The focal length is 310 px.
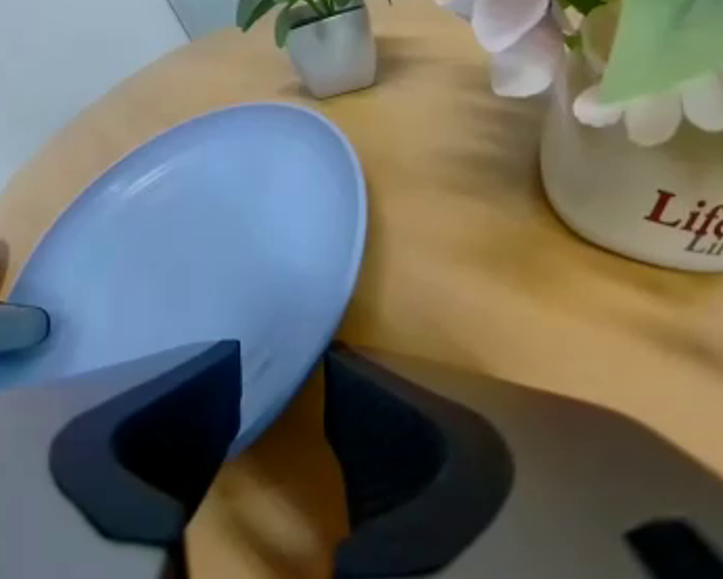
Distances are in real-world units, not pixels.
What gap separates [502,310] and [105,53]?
5.228 ft

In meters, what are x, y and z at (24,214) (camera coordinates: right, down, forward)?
(-0.441, -0.066, 0.265)

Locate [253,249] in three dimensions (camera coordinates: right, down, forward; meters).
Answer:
(-0.055, -0.019, 0.158)

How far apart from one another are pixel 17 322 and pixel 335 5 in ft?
0.910

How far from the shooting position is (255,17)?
15.3 centimetres

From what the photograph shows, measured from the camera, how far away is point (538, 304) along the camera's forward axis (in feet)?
0.445

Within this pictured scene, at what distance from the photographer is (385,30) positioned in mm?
266

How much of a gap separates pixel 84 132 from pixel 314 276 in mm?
516

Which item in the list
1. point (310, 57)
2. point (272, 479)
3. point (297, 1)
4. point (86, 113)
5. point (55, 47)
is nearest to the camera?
point (272, 479)

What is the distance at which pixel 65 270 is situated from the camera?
0.171 m

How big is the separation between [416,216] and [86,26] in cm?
154.1

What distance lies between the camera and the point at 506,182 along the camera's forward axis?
0.162 metres

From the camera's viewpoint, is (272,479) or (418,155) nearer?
(272,479)

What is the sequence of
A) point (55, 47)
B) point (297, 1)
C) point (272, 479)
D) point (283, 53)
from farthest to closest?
point (55, 47) > point (283, 53) > point (297, 1) > point (272, 479)

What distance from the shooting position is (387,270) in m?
0.155

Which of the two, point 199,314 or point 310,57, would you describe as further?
point 310,57

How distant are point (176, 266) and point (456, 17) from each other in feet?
1.139

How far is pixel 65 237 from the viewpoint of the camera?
17.5cm

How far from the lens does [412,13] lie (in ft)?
0.891

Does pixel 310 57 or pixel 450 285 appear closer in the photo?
pixel 450 285

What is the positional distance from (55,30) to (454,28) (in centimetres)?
149.2

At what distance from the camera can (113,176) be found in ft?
0.625

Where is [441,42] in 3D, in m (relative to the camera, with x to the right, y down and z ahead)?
(0.086, -0.212, 0.233)
